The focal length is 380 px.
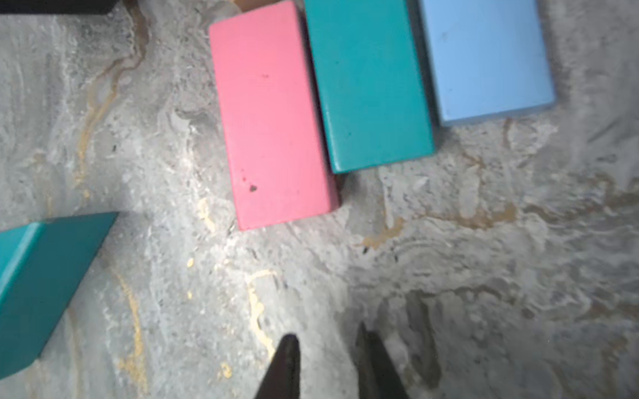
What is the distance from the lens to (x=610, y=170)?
0.106m

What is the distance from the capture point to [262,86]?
0.363ft

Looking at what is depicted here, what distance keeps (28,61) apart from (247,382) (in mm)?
134

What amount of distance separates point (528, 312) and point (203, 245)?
0.100m

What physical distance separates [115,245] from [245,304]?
0.050m

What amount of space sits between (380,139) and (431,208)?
2.7 cm

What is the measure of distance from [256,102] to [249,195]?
25 mm

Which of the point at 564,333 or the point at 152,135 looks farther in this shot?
the point at 152,135

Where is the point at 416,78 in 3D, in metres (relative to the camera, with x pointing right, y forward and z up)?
(0.027, 0.102, 0.032)

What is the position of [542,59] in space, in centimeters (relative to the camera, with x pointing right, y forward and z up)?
(5.8, 9.5, 3.4)

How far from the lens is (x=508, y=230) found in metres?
0.112

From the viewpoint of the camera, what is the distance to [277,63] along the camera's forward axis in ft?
0.360

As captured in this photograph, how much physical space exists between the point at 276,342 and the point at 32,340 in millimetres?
81

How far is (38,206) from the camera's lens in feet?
0.471

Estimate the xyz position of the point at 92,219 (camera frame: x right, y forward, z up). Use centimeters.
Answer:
(-7.2, 12.8, -0.5)

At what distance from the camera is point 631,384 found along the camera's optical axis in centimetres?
10.8

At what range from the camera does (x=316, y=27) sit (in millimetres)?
107

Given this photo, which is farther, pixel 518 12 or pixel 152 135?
pixel 152 135

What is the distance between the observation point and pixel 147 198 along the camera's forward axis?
13.4 centimetres

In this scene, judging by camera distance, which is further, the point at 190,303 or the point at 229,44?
the point at 190,303

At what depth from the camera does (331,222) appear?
0.402 feet
